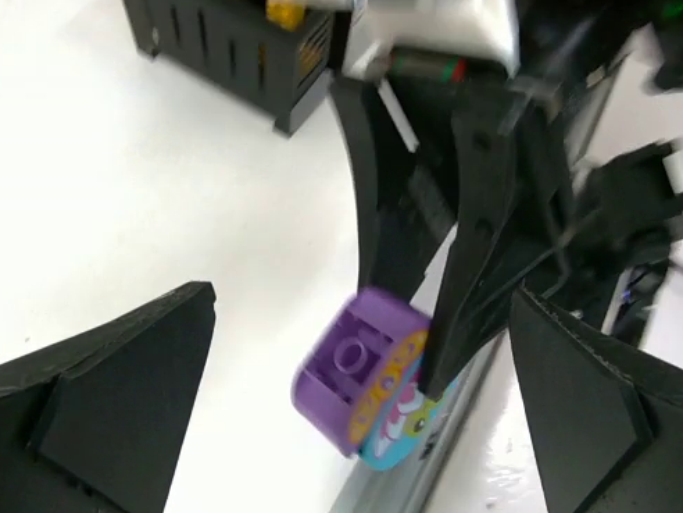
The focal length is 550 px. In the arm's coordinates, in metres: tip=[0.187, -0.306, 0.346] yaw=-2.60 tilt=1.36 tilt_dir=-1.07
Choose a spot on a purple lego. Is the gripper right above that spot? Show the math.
Purple lego: at (357, 364)
Going straight down, the gripper lands at: (330, 363)
Gap right in the picture ≈ 0.010 m
Gap up in the picture ≈ -0.001 m
Picture right, in the arm's axes = (cos(yaw), sin(yaw)) = (cos(-2.60), sin(-2.60)) = (-0.857, -0.516)
Picture up, in the arm's axes = (-sin(yaw), cos(yaw)) = (0.516, -0.857)
Move = gap right × picture right + gap up × picture up = 0.010 × (-0.857, -0.516) + (-0.001) × (0.516, -0.857) = (-0.009, -0.004) m
Target = tip + move = (0.187, -0.306) + (-0.009, -0.004) = (0.178, -0.310) m
Distance to move = √((-0.009)² + (-0.004)²) = 0.010 m
Lined up (within 0.02 m)? 0.010 < 0.02, so yes
